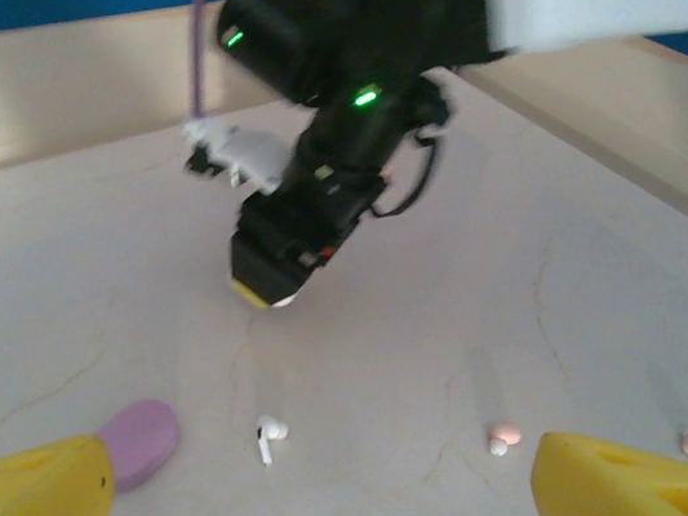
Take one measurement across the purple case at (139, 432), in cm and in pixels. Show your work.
Real size ≈ 4.6 cm
Endpoints: (130, 405), (153, 473)
Size in pixels = √((153 − 130)² + (473 − 405)²) = 72 px
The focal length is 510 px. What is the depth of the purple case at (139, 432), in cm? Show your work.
Distance from the camera = focal length × real size ÷ size in pixels = 510 × 4.6 ÷ 72 = 32.6 cm
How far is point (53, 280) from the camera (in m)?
0.43
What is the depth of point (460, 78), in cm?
86.3
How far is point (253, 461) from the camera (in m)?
0.34
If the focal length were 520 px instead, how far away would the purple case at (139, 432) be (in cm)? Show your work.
Distance from the camera = focal length × real size ÷ size in pixels = 520 × 4.6 ÷ 72 = 33.2 cm
